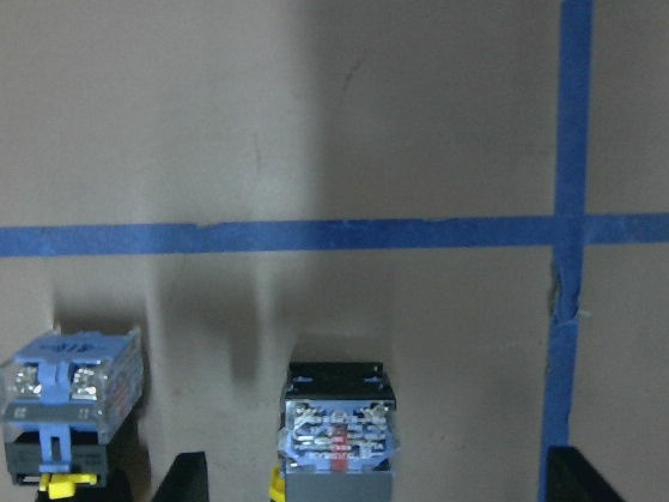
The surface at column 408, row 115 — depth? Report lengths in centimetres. ~17.6 cm
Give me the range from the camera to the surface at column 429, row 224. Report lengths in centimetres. ~18.3 cm
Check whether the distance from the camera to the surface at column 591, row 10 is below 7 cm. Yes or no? No
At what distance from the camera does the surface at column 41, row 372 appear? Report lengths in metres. ~0.155 m
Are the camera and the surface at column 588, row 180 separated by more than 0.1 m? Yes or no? Yes
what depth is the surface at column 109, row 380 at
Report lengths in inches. ~6.3 in
